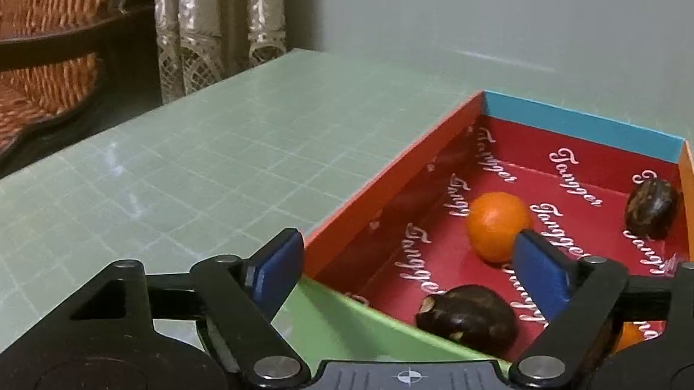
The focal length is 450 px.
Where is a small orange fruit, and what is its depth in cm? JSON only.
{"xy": [499, 217], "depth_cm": 24.8}
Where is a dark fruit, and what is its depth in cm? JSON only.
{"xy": [469, 314], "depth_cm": 17.2}
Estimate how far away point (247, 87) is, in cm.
49.1
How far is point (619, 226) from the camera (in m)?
0.284
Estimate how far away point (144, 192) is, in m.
0.289
